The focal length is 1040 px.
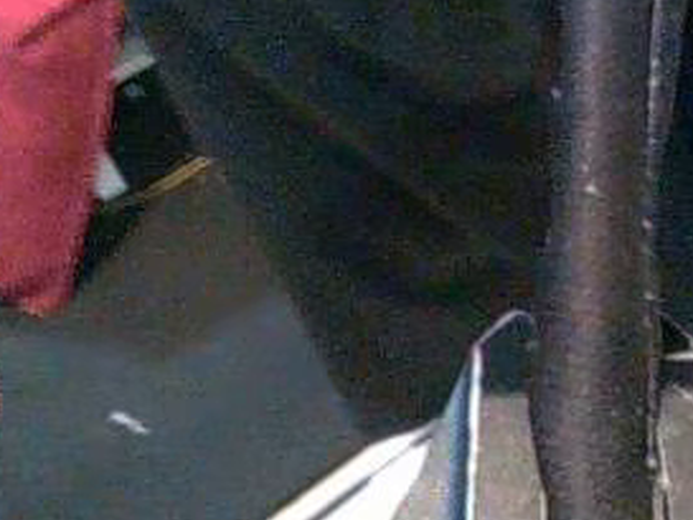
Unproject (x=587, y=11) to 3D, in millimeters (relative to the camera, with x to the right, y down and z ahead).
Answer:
(21, -22, 90)

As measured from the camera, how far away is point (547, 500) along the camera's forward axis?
0.244 ft

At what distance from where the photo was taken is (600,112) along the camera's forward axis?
0.280 ft

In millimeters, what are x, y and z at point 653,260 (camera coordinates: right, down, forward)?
(25, 0, 82)

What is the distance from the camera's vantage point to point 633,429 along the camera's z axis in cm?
7.6

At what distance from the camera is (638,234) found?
0.08 meters

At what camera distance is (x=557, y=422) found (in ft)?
0.25

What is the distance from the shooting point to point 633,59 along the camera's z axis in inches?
3.42

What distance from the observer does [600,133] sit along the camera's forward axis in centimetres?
8.5

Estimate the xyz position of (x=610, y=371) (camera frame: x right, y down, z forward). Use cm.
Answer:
(2.0, 0.8, 7.7)

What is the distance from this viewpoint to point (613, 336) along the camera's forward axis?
0.08m

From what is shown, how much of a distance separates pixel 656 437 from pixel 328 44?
93 mm

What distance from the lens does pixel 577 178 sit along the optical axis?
8.4 centimetres
